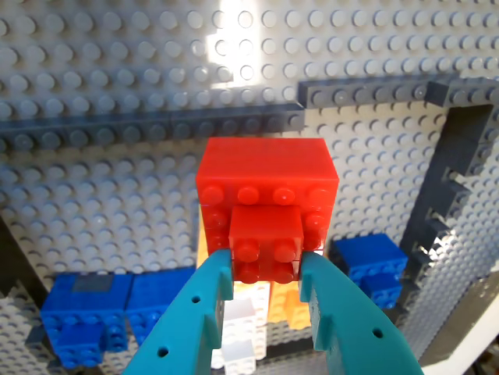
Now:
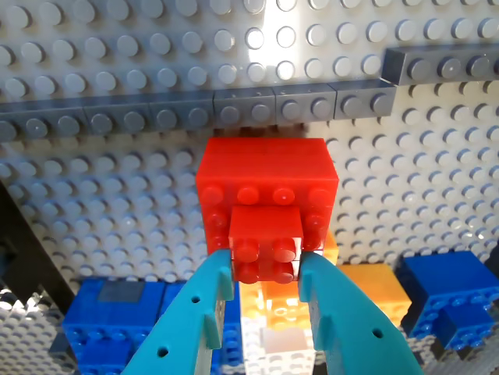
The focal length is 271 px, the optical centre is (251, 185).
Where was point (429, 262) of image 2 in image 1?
[353, 244]
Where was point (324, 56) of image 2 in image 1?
[254, 87]
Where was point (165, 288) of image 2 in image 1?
[133, 279]
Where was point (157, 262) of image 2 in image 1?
[125, 255]
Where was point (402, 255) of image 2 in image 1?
[332, 238]
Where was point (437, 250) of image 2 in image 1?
[359, 233]
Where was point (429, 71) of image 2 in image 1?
[326, 99]
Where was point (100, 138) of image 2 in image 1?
[75, 150]
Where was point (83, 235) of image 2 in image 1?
[58, 234]
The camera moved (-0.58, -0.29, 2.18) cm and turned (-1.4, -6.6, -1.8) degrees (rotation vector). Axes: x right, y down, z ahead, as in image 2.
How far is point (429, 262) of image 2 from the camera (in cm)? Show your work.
In image 1: (353, 244)
Lens distortion: small
Without the rotation = (353, 244) rotated by (1.4, 6.6, 1.8) degrees = (388, 244)
Parallax in x = 388 − 429 = -41 px
Pixels from centre = 388 − 251 = 137 px
Depth = (focal length × move right − pixels from centre × move ahead) ÷ parallax = (271 × (-0.58) − 137 × 2.18) ÷ (-41) = (-157.18 − 298.66) ÷ (-41) = -455.84 ÷ (-41) = 11.1 cm
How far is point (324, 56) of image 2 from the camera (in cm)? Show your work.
In image 1: (254, 87)
Lens distortion: small
Without the rotation = (254, 87) rotated by (1.4, 6.6, 1.8) degrees = (289, 79)
Parallax in x = 289 − 324 = -35 px
Pixels from centre = 289 − 251 = 38 px
Depth = (focal length × move right − pixels from centre × move ahead) ÷ parallax = (271 × (-0.58) − 38 × 2.18) ÷ (-35) = (-157.18 − 82.84) ÷ (-35) = -240.02 ÷ (-35) = 6.9 cm
